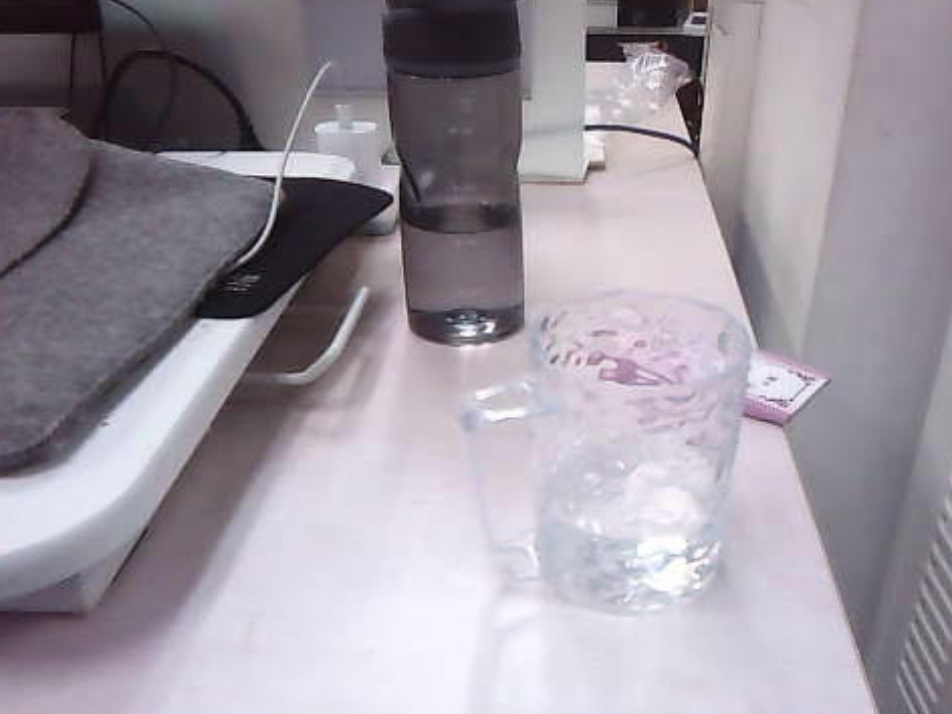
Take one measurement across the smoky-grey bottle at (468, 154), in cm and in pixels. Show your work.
True size ≈ 6.5 cm
Endpoints: (398, 153), (519, 156)
Size in pixels = √((519 − 398)² + (156 − 153)²) = 121 px
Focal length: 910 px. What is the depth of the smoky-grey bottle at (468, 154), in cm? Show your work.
Distance = focal length × true size / size in pixels = 910 × 6.5 / 121 = 48.9 cm
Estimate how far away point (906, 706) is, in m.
0.552
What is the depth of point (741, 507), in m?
0.396
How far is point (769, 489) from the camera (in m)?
0.408
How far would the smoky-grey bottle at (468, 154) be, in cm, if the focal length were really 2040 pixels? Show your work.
Distance = focal length × true size / size in pixels = 2040 × 6.5 / 121 = 109.6 cm
